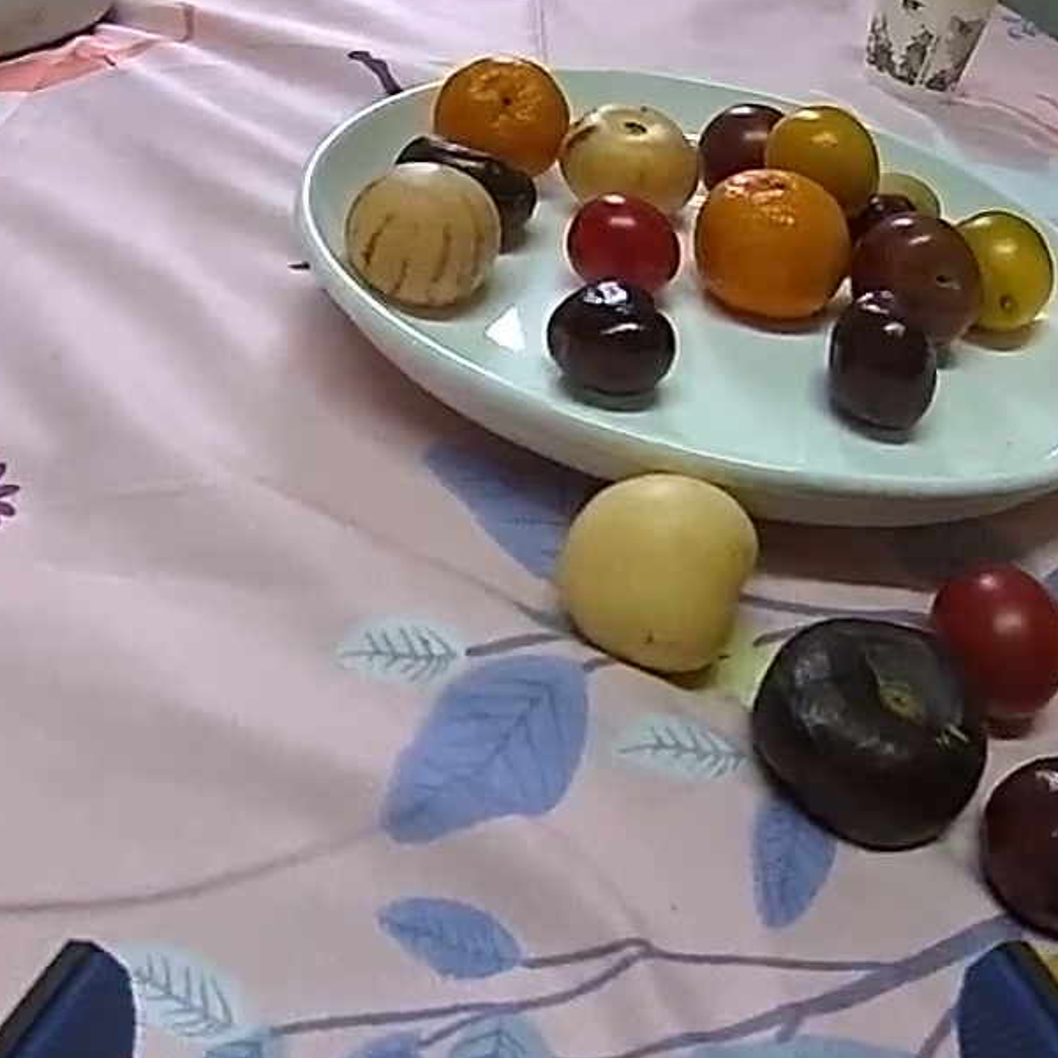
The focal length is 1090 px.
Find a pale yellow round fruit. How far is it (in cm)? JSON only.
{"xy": [663, 551], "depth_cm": 20.1}
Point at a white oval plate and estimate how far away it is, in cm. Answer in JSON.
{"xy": [1035, 415], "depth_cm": 29.0}
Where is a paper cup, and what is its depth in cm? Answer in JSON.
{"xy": [938, 0], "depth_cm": 47.0}
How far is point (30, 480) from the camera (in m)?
0.235
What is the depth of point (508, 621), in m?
0.215
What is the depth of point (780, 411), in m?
0.275
